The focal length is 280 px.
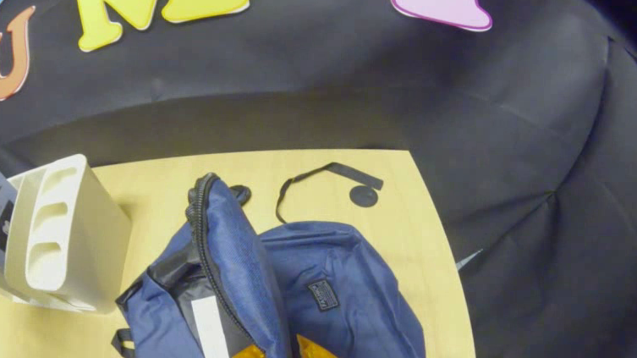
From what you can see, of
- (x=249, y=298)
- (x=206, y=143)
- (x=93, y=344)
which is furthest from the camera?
(x=206, y=143)

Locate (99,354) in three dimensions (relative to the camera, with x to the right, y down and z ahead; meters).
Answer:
(-0.375, 0.317, 0.270)

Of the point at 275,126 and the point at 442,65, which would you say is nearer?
the point at 442,65

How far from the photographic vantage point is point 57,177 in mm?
319

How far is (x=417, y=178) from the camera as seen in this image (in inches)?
23.77

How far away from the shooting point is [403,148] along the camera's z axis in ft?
2.16

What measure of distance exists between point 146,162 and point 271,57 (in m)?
0.43

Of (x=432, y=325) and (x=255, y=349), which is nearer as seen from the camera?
(x=255, y=349)

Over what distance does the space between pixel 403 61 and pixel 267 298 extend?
0.49 meters

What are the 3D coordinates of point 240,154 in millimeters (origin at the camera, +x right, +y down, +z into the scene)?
(-176, -70, 630)

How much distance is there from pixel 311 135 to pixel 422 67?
28.9 centimetres

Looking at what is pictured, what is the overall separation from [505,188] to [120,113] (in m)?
0.94

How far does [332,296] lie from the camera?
0.34 meters

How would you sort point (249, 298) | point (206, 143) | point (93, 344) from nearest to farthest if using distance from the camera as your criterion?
point (249, 298)
point (93, 344)
point (206, 143)

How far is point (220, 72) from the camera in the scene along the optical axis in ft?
1.46

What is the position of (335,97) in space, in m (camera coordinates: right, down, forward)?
(0.036, -0.178, 0.516)

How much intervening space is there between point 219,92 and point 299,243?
338 mm

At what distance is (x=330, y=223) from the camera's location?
0.43 m

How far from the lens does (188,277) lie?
370 mm

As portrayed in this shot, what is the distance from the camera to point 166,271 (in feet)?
1.15

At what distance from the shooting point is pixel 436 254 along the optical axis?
18.06 inches

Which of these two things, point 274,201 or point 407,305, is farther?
point 274,201

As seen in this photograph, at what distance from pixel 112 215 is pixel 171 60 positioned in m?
0.34
